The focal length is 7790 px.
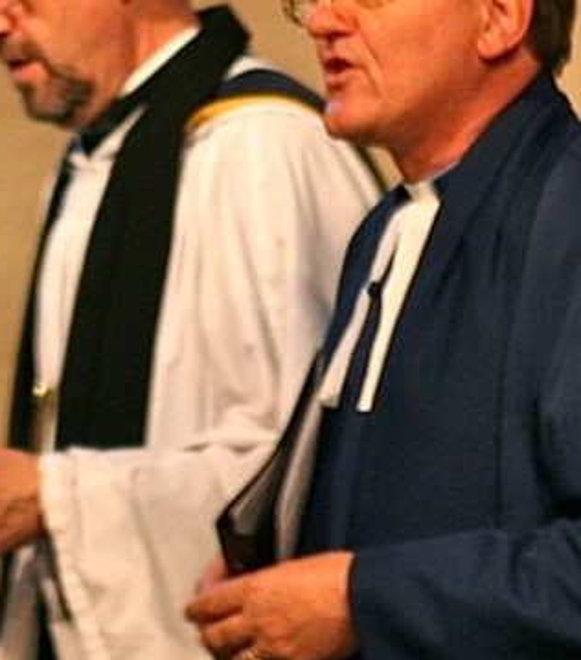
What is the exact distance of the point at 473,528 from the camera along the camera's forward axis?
8898mm

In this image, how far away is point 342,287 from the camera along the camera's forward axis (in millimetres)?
9954

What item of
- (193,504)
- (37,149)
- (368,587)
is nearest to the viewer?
(368,587)

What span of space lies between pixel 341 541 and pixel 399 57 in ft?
1.99

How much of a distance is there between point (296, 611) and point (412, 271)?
1.85 feet

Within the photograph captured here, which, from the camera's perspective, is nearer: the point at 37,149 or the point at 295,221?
the point at 295,221

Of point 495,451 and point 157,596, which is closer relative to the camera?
point 495,451

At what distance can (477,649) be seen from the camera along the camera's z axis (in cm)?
870

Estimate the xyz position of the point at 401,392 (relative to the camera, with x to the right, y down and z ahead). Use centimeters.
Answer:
(13, 7, 909)

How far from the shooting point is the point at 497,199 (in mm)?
9105

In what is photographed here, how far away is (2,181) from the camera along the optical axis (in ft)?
49.8

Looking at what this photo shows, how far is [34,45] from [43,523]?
0.98 m

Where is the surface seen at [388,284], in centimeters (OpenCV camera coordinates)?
(12, -6, 939)

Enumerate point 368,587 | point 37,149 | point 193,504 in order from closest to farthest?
point 368,587 → point 193,504 → point 37,149

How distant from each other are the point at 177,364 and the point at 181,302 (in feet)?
0.39

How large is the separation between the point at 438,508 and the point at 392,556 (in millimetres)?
153

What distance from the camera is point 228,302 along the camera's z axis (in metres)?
11.8

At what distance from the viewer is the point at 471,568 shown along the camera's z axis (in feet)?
28.6

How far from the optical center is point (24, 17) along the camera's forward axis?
477 inches

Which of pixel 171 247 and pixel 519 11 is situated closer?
pixel 519 11

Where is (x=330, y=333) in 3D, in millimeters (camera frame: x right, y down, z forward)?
(50, 5, 9829)

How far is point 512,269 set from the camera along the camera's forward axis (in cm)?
897

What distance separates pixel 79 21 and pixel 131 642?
1085 mm
